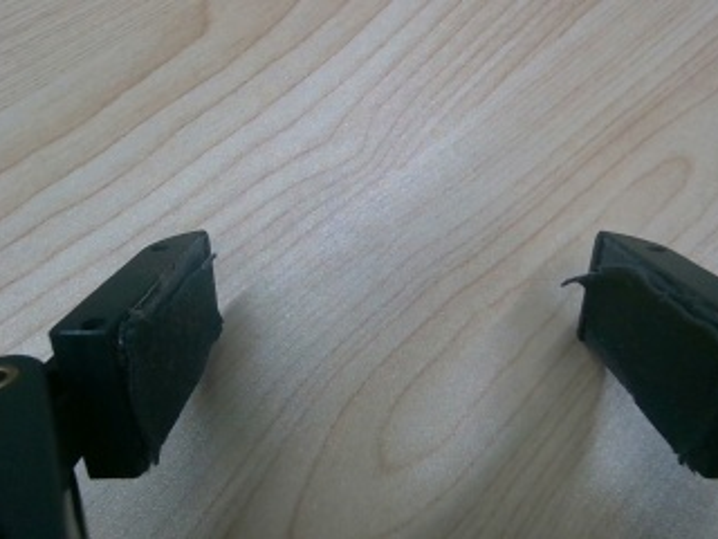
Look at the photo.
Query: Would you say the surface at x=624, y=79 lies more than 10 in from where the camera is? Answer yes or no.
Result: no
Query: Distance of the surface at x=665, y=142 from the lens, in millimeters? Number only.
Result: 127
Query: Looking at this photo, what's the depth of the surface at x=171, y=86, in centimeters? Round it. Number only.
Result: 13
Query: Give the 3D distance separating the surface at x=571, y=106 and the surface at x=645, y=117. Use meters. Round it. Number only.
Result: 0.02
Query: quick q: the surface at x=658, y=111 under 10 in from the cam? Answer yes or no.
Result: yes
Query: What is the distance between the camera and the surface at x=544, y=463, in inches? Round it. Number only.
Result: 4
